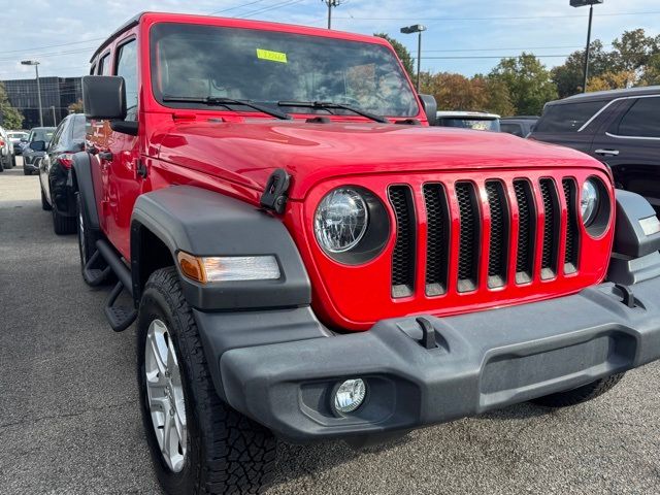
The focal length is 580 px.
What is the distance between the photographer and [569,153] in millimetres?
2443

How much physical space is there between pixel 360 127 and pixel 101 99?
4.53 feet

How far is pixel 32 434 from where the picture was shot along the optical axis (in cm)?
273

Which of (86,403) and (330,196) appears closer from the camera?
(330,196)

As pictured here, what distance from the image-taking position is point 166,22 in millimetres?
3217

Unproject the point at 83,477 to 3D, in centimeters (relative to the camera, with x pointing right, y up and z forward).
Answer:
(-102, -95, 241)

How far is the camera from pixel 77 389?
10.5 feet

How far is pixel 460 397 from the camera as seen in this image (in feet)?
5.61

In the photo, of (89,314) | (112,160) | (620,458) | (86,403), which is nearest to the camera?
(620,458)

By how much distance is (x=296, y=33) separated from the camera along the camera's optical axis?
3.55 m

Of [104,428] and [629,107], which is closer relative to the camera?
[104,428]

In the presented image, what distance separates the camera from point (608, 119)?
232 inches

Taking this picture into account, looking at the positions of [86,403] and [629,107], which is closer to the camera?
[86,403]

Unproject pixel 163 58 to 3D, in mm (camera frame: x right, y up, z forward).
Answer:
(-895, 1017, 3143)

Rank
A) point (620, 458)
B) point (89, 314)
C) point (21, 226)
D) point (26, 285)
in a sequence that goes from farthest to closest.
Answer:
point (21, 226) > point (26, 285) > point (89, 314) > point (620, 458)

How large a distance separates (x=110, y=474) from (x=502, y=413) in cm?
188

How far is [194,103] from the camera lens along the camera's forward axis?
3.12m

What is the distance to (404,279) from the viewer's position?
2.02m

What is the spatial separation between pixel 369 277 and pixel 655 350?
1086 millimetres

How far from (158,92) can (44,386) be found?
1.73 m

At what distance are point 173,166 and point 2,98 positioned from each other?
82.8 meters

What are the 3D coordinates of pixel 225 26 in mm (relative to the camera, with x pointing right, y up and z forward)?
(-594, 1256, 3318)

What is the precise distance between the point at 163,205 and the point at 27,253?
536cm
